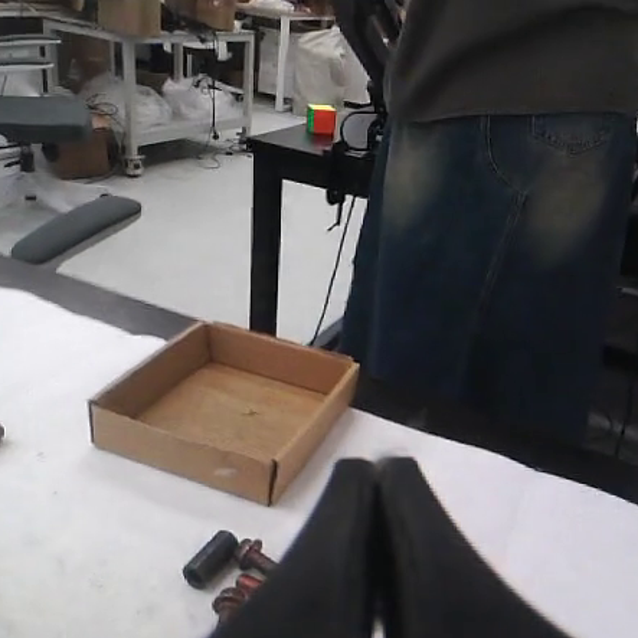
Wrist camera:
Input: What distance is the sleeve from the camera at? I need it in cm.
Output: 42.4
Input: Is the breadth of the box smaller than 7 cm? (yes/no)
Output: No.
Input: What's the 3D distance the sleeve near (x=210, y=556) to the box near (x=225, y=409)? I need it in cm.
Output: 17.4
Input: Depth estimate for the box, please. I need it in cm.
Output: 58.3
